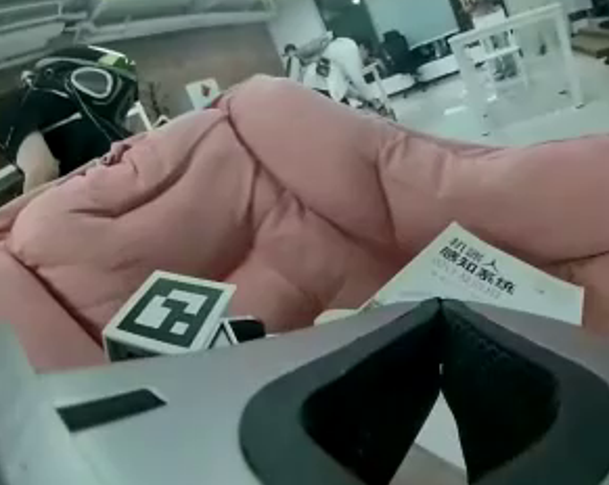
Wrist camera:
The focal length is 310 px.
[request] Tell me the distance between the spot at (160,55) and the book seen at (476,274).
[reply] 4.98 m.
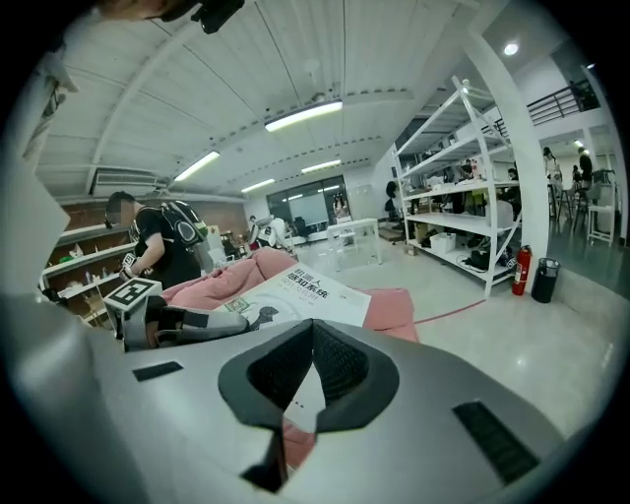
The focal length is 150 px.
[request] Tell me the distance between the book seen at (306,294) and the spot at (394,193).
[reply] 5.75 m.
